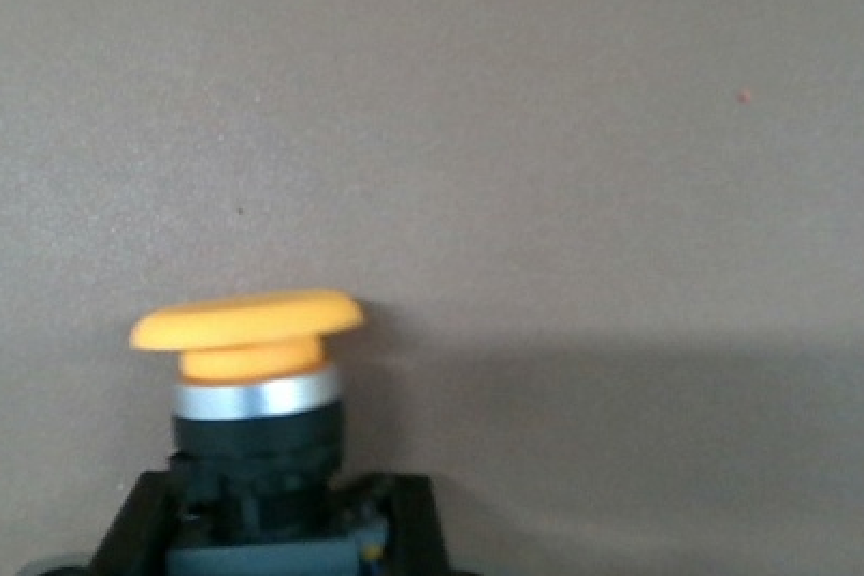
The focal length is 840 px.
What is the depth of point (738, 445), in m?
0.154
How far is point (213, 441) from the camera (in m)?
0.137
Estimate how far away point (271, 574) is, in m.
0.131
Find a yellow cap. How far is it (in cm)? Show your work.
Position in the image: (254, 338)
Edge pixels: (138, 348), (342, 330)
Apparent span = √((342 - 138)² + (348 - 330)²) = 205 px
Physical span ≈ 3.5 cm
Depth = focal length · physical span / apparent span = 840 · 3.5 / 205 = 14.3 cm
